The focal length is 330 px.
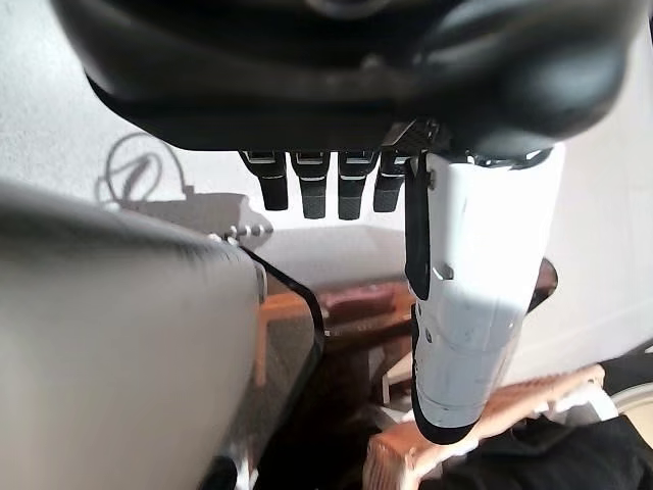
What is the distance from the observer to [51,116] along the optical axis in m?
0.43

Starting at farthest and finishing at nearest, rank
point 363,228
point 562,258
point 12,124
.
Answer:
point 562,258
point 363,228
point 12,124

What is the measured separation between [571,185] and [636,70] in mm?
519

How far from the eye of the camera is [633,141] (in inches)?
41.20

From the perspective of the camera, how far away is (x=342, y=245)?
618mm

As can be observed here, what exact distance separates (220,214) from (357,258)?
260mm

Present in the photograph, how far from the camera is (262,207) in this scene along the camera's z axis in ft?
1.81

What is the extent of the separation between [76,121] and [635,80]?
1.49 metres

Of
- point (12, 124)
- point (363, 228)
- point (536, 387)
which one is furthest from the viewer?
point (363, 228)

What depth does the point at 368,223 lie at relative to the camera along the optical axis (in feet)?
2.10

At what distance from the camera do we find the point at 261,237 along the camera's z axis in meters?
0.55

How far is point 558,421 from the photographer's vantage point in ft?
0.93

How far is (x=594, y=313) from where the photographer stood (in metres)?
0.96

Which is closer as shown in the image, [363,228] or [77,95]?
[77,95]

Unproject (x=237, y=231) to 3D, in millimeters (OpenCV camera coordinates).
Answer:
(-163, -14, 535)

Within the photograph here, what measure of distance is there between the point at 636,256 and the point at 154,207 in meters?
1.35

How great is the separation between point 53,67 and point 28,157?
0.408 feet

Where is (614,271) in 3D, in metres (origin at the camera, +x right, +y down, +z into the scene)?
(0.844, 0.096, 1.002)

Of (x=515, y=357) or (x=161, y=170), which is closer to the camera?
(x=161, y=170)

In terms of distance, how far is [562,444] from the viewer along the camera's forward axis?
24.5 cm

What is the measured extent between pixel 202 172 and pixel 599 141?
1100 mm

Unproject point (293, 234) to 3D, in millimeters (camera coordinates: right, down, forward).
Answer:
(-77, -9, 575)
